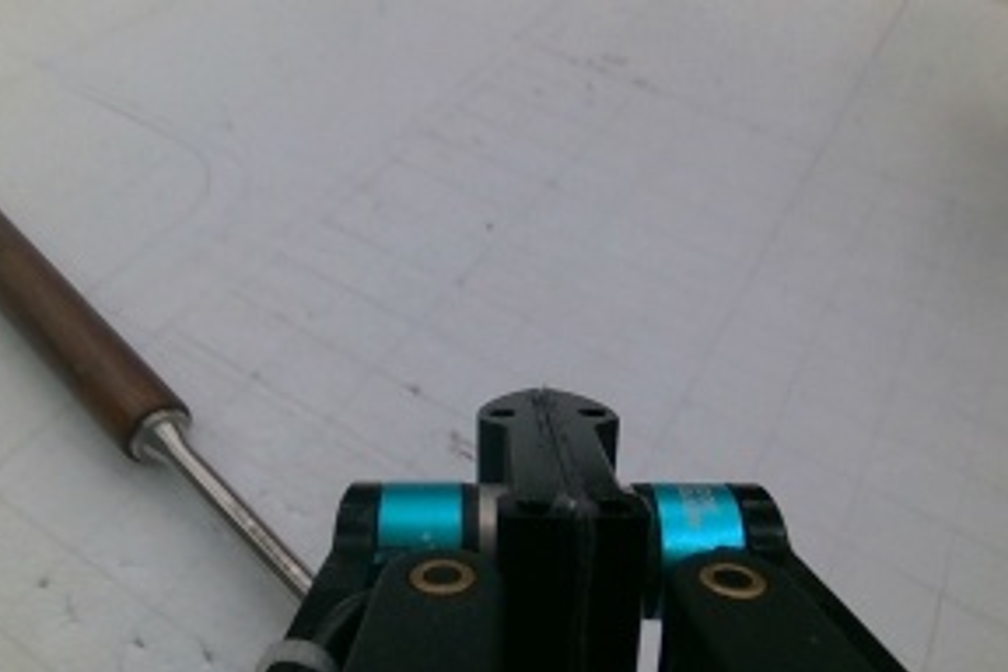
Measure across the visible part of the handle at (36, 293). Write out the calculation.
True span ≈ 1.6 cm
Edge pixels: (10, 318), (59, 272)
Span in pixels = √((59 - 10)² + (318 - 272)²) = 67 px
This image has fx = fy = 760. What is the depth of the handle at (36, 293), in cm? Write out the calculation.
Distance from the camera = focal length × true span / span in pixels = 760 × 1.6 / 67 = 18.1 cm
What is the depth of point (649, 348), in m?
0.214
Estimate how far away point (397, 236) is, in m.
0.234
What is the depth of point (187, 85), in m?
0.274
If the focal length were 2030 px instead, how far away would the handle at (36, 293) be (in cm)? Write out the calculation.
Distance from the camera = focal length × true span / span in pixels = 2030 × 1.6 / 67 = 48.5 cm
